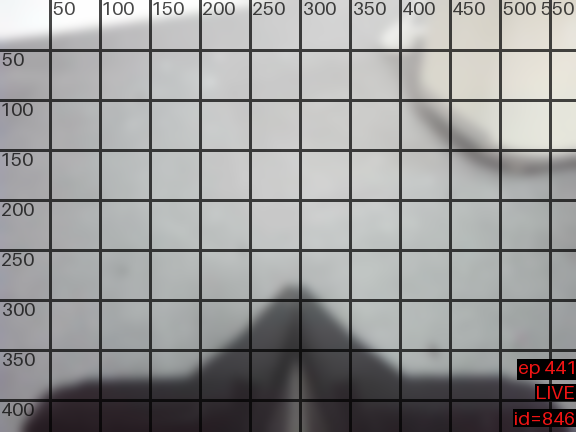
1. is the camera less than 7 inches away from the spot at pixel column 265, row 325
Yes.
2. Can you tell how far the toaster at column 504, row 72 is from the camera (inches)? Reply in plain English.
The camera sees the toaster at column 504, row 72 at a depth of 10.1 inches.
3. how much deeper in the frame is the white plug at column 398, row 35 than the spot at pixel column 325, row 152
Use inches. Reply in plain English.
Depth-wise, the white plug at column 398, row 35 exceeds the spot at pixel column 325, row 152 by 5.1 inches.
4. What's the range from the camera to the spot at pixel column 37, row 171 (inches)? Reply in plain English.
The distance between the lens and the spot at pixel column 37, row 171 is 13.1 inches.
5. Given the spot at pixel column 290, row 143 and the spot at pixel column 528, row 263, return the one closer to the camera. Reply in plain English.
The spot at pixel column 290, row 143 and the spot at pixel column 528, row 263 differ in depth, and the closer of them is the spot at pixel column 528, row 263.
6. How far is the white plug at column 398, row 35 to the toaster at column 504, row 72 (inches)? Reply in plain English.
A straight line from the white plug at column 398, row 35 to the toaster at column 504, row 72 would be 9.3 inches long.
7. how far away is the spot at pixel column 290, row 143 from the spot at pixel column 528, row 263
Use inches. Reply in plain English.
The spot at pixel column 290, row 143 lies at a distance from the spot at pixel column 528, row 263 of about 7.7 inches.
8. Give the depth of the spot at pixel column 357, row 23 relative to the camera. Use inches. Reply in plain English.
In this image, the depth of the spot at pixel column 357, row 23 is roughly 21.7 inches.
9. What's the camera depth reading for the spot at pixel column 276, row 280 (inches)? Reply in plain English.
The range from the camera to the spot at pixel column 276, row 280 is 9.3 inches.
